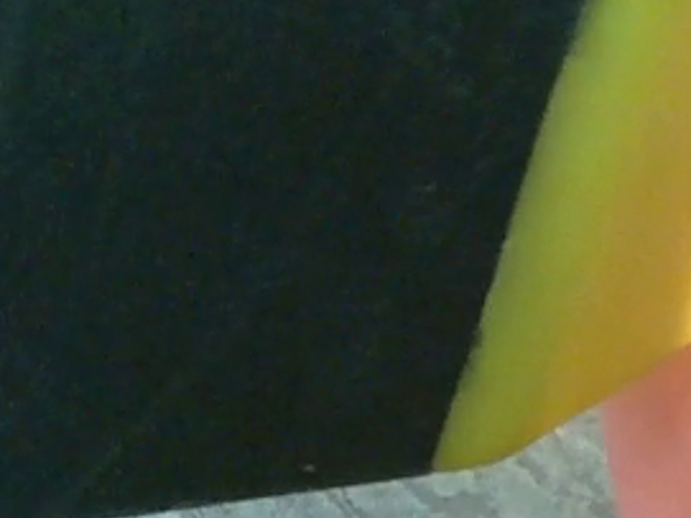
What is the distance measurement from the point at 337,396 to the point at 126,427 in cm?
1.3

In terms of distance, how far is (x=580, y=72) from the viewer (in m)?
0.056

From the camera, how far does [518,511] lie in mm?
107

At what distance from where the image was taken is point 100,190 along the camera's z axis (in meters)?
0.055

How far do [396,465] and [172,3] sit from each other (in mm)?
31

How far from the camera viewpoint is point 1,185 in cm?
5.4

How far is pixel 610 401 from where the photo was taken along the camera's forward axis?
9.9 cm

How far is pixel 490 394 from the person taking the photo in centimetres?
6.2

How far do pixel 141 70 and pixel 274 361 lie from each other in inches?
0.72

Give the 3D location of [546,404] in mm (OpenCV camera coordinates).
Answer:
(13, 10, 64)

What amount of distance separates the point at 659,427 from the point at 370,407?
0.046m

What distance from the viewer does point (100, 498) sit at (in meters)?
0.061

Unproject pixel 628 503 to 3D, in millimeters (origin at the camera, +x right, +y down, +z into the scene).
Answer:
(29, 25, 99)

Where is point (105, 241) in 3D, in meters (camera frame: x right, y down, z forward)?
(-0.013, -0.001, 0.056)

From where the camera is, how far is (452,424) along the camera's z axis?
0.206 feet

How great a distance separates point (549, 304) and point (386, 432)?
13 mm

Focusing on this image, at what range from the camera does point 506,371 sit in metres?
0.062
